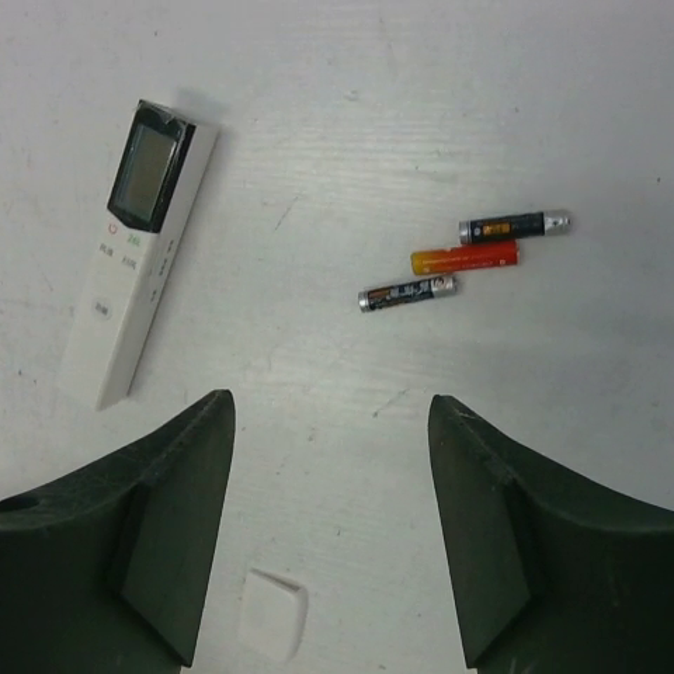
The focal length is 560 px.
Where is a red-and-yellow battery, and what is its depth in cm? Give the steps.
Location: (503, 253)
Endpoints: (411, 264), (519, 252)
Apparent size = √((519 − 411)² + (264 − 252)²) = 109 px
Actual size ≈ 4.3 cm
Depth = focal length × actual size / apparent size = 560 × 4.3 / 109 = 22.1 cm
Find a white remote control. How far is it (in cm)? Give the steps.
Location: (169, 146)
Endpoints: (97, 247), (167, 270)
Apparent size = √((167 − 97)² + (270 − 247)²) = 74 px
Actual size ≈ 3.3 cm
Depth = focal length × actual size / apparent size = 560 × 3.3 / 74 = 25.0 cm
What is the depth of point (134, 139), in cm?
24.0
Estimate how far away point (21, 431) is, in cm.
33.0
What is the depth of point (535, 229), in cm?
21.8
